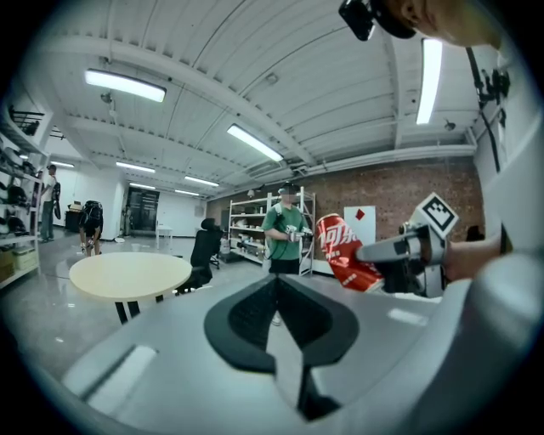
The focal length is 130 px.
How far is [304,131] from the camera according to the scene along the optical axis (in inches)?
79.49

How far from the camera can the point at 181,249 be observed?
3947 mm

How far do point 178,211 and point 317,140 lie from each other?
20.466ft

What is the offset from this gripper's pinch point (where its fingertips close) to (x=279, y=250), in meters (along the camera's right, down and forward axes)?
(0.075, 0.344, 1.169)

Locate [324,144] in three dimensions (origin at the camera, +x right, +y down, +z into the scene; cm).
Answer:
(108.8, -136.9, 234.2)

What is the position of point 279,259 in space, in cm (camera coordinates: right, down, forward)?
(8.4, 49.6, 127.2)

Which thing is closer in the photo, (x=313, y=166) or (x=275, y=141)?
(x=275, y=141)

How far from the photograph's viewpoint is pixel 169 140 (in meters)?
2.095

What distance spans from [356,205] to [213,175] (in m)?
4.396

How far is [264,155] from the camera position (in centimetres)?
297.6

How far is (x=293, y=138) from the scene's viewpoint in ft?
7.344

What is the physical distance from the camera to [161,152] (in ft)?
8.261

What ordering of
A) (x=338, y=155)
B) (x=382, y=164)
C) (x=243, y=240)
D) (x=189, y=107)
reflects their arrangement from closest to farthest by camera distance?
(x=189, y=107) < (x=382, y=164) < (x=338, y=155) < (x=243, y=240)

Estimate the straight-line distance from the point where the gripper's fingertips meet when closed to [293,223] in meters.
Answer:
1.275

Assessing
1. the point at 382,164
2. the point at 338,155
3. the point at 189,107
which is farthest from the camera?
the point at 338,155

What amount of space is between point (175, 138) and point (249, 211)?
312.9 cm

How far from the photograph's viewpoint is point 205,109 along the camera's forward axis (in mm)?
1507

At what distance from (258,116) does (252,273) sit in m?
2.966

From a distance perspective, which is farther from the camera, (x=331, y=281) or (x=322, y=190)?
(x=322, y=190)

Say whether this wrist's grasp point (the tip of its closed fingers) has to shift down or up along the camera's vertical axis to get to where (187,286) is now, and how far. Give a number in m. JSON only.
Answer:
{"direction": "down", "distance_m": 0.733}

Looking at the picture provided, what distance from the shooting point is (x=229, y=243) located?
12.410 feet

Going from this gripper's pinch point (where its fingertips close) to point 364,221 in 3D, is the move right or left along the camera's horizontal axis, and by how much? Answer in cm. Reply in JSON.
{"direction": "right", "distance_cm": 144.8}

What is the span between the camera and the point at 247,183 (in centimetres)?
489.1

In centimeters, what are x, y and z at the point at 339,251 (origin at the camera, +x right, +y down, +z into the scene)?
(10.2, 6.0, 17.4)

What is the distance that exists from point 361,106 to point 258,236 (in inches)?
155.03

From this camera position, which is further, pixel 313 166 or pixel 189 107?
pixel 313 166

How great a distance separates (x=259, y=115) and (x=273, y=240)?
5.669ft
